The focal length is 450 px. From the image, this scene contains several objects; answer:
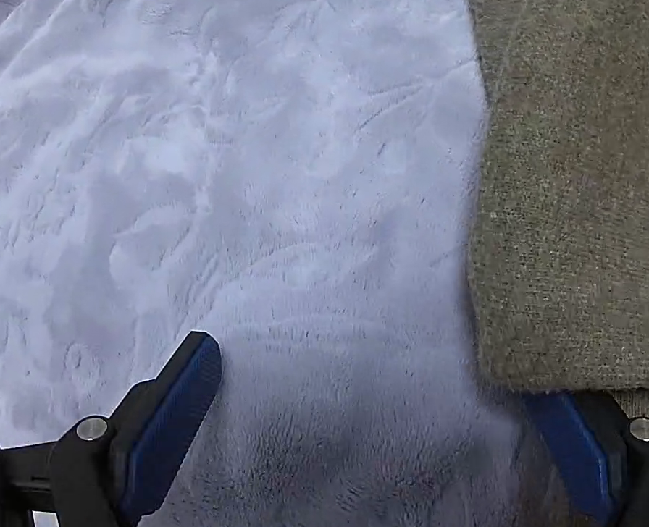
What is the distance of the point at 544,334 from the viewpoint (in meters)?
0.095

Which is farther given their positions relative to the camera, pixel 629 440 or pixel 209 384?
pixel 209 384

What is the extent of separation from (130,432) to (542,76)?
135 mm

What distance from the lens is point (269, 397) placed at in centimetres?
11.9

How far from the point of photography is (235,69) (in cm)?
15.7

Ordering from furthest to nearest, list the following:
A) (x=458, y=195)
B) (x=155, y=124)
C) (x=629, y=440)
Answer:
(x=155, y=124) > (x=458, y=195) > (x=629, y=440)

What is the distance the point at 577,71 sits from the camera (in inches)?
4.06

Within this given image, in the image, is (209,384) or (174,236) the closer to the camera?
(209,384)

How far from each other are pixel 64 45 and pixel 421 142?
0.193m

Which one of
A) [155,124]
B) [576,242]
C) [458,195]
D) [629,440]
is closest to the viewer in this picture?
[629,440]

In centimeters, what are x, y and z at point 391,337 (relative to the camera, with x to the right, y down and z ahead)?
(1.8, 2.0, 11.8)

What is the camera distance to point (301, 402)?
11.7cm

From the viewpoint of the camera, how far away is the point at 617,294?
0.095 meters

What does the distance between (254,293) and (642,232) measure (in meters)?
0.112

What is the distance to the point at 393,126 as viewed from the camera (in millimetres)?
137

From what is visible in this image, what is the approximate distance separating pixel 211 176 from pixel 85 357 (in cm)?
7.6

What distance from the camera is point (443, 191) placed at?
0.127 meters

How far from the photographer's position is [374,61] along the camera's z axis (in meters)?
0.145

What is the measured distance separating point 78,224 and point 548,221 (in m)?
0.157

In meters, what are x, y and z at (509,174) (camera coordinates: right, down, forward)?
(0.048, -0.023, 0.108)

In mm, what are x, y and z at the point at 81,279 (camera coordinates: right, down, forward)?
(-87, 8, 142)

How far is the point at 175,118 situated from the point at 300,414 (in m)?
0.114

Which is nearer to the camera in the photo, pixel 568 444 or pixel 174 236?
pixel 568 444
